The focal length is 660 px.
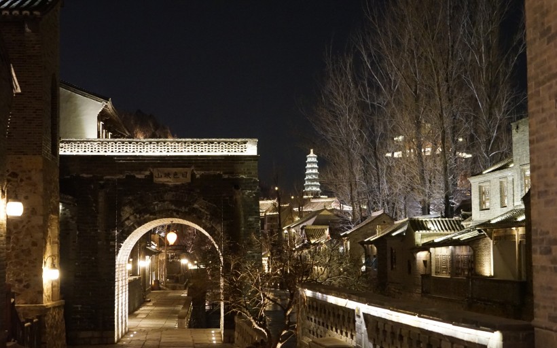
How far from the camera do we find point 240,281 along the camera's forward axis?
19.0 meters

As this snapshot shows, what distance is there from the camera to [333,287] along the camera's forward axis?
28.2 feet

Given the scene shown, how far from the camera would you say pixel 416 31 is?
109 feet

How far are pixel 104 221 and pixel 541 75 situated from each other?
19504mm

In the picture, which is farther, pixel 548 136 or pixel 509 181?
pixel 509 181

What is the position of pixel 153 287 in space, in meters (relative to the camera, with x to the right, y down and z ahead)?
(-9.01, 8.13, 47.28)

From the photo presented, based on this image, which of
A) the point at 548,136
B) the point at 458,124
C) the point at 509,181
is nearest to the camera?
the point at 548,136

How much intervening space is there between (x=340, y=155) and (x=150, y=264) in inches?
595

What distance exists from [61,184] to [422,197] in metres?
19.7

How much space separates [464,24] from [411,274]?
1362cm

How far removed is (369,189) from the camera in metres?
40.8

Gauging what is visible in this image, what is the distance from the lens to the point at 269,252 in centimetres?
1939

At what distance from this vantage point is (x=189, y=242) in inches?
2281

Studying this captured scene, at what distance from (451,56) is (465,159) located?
5547 millimetres

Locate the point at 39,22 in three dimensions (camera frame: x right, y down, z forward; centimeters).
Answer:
(-646, -408, 1775)

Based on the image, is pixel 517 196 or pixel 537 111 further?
pixel 517 196

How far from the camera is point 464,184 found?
130 ft

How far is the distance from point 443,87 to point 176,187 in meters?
15.4

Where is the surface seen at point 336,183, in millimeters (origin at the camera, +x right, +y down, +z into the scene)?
(3750, 636, 42469)

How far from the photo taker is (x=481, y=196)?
30969 millimetres

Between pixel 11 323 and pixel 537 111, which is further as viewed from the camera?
pixel 11 323

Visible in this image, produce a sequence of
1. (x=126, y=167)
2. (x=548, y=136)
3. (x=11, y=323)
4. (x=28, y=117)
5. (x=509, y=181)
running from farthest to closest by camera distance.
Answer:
(x=509, y=181) → (x=126, y=167) → (x=28, y=117) → (x=11, y=323) → (x=548, y=136)

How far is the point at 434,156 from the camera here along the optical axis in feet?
112
